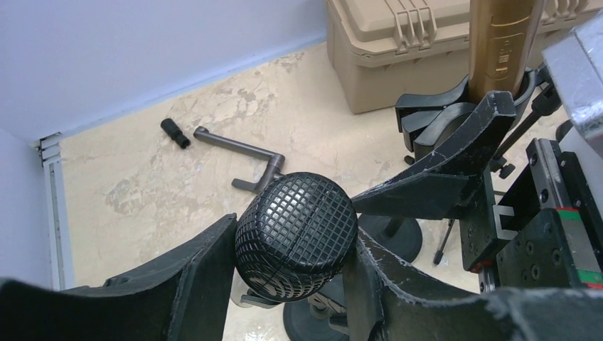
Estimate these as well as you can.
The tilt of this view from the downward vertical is 29°.
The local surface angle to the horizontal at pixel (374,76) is 86°.
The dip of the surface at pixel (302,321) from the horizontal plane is 2°.
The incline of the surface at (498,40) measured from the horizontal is 77°.
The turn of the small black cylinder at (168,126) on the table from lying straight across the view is 44°.
